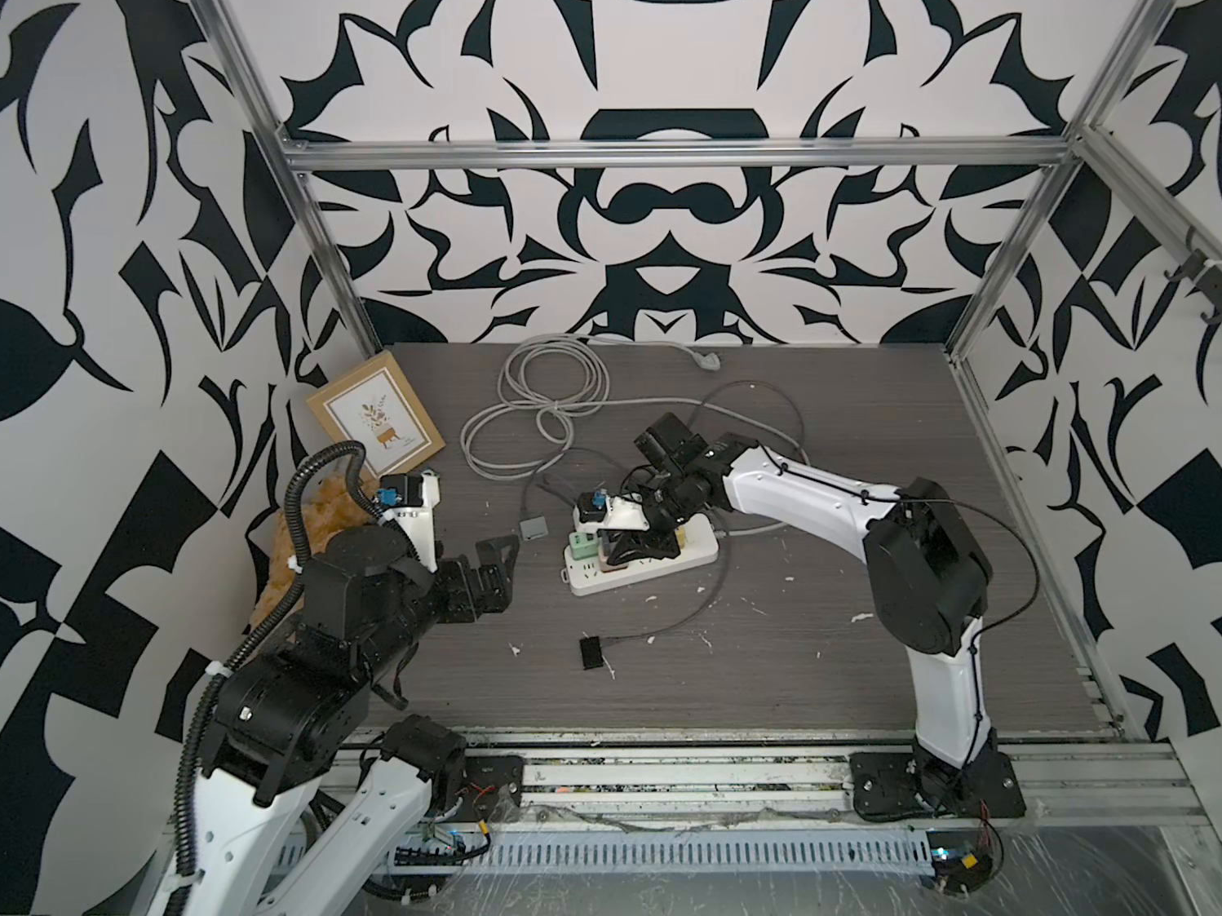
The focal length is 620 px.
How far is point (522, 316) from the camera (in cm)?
121.2
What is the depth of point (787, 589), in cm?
92.3
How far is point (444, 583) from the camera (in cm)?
56.2
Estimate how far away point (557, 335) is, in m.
1.251
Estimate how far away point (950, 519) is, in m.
0.539
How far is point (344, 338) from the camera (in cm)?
118.1
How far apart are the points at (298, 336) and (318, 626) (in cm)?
73.1
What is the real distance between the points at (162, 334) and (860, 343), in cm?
115.5
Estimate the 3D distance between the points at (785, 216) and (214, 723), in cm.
99.3
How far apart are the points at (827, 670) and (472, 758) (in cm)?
48.2
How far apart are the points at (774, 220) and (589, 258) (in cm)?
33.0
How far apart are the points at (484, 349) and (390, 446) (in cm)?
30.1
